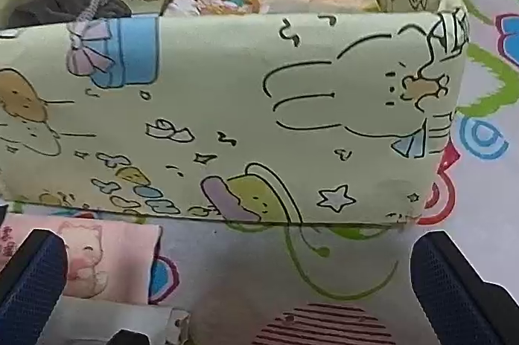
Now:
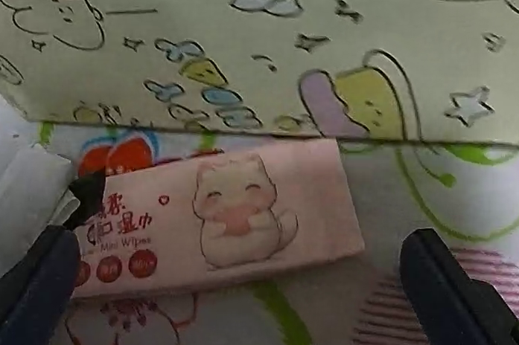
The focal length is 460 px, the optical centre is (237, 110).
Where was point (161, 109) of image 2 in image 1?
[104, 198]
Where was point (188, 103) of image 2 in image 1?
[124, 195]
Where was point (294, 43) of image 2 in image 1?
[193, 158]
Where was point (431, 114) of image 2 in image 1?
[306, 204]
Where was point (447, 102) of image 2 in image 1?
[317, 196]
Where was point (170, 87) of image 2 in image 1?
[109, 184]
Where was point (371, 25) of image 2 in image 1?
[245, 148]
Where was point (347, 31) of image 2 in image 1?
[229, 151]
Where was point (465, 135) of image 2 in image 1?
[337, 219]
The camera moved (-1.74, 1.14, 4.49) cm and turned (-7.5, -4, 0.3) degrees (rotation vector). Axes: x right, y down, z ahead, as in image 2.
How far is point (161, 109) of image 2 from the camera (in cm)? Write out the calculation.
Match in image 1: (104, 198)
Lens distortion: too large to triangulate
Depth: about 13.7 cm
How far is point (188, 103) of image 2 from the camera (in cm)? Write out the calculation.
Match in image 1: (124, 195)
Lens distortion: small
Without the rotation = (124, 195) rotated by (7.5, 4, -0.3) degrees = (159, 134)
Shift in y = 134 - 103 = 31 px
Pixels from centre = 134 - 110 = 24 px
Depth = (focal length * move down - pixels from centre * move ahead) / shift = (460 * 1.14 - 24 * 4.49) / 31 = (524.4 - 107.76) / 31 = 416.64 / 31 = 13.4 cm
